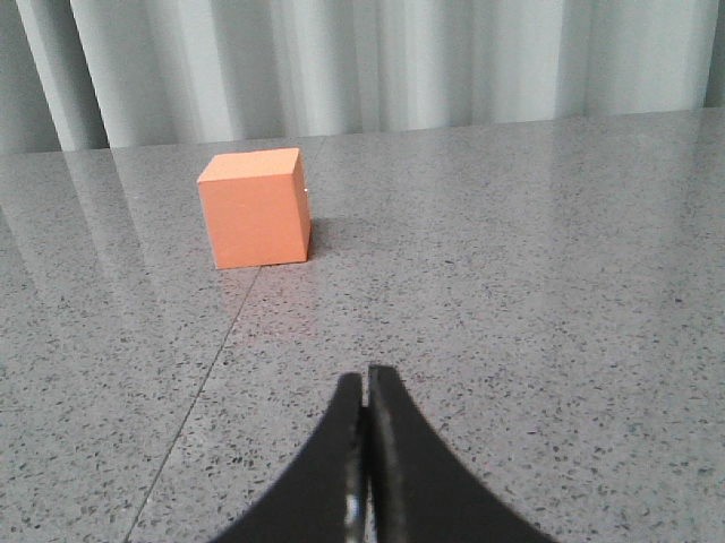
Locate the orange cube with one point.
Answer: (255, 206)
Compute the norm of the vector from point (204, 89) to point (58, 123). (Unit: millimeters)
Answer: around 199 millimetres
